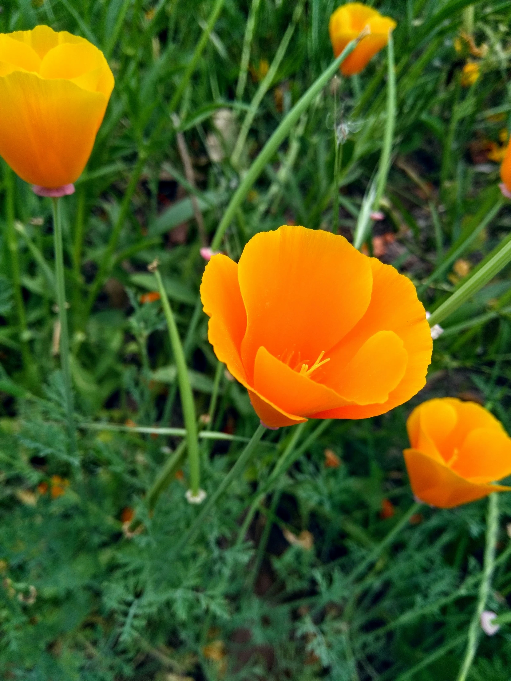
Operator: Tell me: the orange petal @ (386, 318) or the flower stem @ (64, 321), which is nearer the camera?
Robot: orange petal
